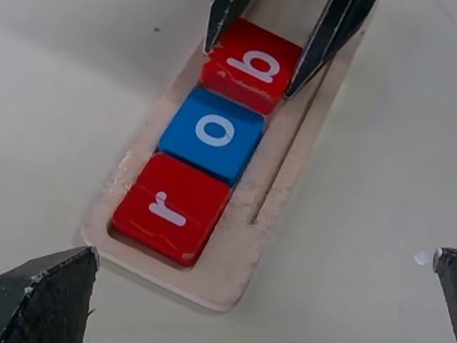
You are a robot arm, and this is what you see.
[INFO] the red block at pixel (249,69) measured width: 3.1 cm
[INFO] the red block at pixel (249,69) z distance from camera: 18.3 cm
